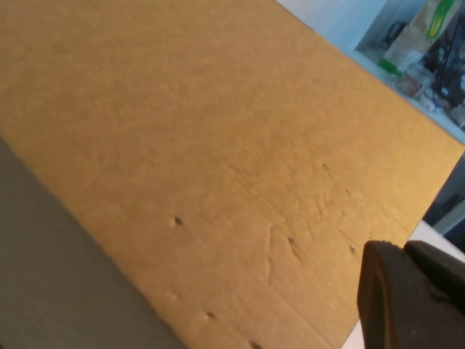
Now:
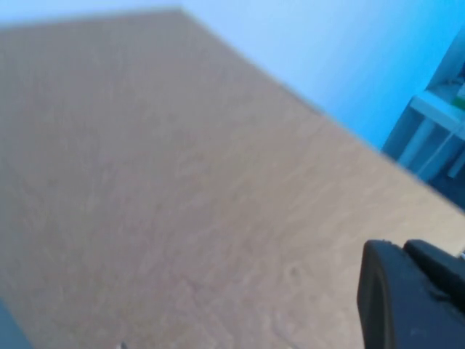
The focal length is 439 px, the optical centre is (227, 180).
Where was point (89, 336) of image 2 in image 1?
[141, 205]
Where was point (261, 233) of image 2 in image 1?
[287, 128]
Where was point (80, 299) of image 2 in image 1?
[124, 168]
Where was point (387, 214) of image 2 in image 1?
[393, 125]
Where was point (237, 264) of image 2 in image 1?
[272, 153]
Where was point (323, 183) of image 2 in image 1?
[333, 90]
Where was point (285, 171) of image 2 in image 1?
[297, 75]
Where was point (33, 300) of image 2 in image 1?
[72, 162]
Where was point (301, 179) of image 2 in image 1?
[313, 84]
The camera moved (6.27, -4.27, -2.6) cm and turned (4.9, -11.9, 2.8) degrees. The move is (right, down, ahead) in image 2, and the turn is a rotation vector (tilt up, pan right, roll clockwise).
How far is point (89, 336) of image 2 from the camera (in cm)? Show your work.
Same point in image 1: (141, 205)
Lens distortion: small
With the camera's turn undone = (141, 205) rotated by (-4.9, 11.9, -2.8) degrees = (235, 244)
Disparity in x = 235 - 89 = 146 px
Pixels from centre = 235 - 227 = 8 px
Depth = (focal length × move right - pixels from centre × move ahead) / disparity = (439 × 6.27 - 8 × (-2.6)) / 146 = (2752.53 - (-20.8)) / 146 = 2773.33 / 146 = 19.0 cm
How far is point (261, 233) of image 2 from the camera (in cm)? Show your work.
Same point in image 1: (287, 128)
Lens distortion: small
With the camera's turn undone = (287, 128) rotated by (-4.9, 11.9, -2.8) degrees = (381, 159)
Disparity in x = 381 - 261 = 120 px
Pixels from centre = 381 - 227 = 154 px
Depth = (focal length × move right - pixels from centre × move ahead) / disparity = (439 × 6.27 - 154 × (-2.6)) / 120 = (2752.53 - (-400.4)) / 120 = 3152.93 / 120 = 26.3 cm
